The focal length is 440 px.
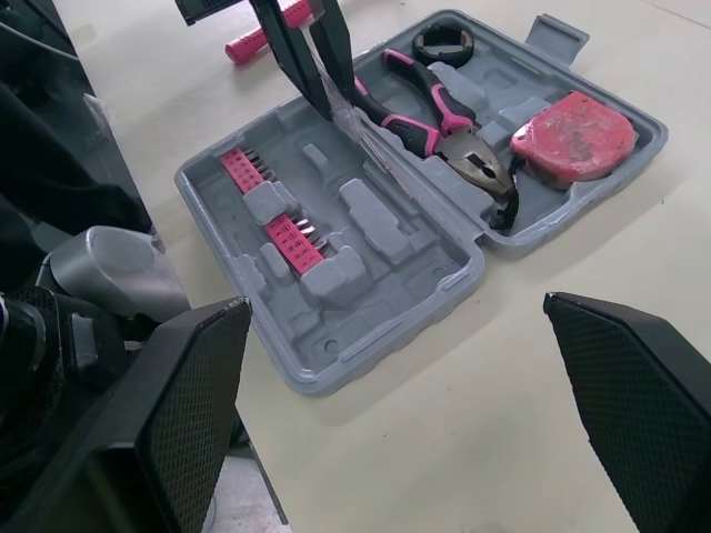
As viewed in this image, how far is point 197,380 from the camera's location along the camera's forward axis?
0.234 feet

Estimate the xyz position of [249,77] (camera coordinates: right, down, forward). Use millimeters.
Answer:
(-96, -170, 387)

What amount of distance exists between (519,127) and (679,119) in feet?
0.329

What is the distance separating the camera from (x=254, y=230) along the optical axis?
0.280m

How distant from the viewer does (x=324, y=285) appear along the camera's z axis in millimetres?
238

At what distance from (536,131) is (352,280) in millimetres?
141

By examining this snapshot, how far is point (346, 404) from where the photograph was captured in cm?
22.2

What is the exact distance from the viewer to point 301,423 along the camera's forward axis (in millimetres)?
222

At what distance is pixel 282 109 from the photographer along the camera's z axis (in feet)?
1.041

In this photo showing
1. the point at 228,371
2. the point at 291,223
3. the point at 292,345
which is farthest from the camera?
the point at 291,223

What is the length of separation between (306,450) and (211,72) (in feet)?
1.143

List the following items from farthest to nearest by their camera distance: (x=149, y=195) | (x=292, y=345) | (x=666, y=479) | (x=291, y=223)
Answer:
(x=149, y=195), (x=291, y=223), (x=292, y=345), (x=666, y=479)

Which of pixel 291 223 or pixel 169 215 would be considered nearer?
pixel 291 223

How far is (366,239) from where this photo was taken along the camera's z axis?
25.3cm

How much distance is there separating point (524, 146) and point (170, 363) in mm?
243

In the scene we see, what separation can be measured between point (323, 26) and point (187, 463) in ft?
0.774

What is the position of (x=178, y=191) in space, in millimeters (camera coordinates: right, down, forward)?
(-136, -58, 330)

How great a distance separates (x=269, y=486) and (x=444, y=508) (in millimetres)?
85

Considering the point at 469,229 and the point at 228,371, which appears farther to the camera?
the point at 469,229

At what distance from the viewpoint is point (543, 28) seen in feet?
0.941

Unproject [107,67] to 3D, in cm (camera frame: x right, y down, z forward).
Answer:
(-25.8, -20.7, 44.7)

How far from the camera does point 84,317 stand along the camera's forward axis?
332mm
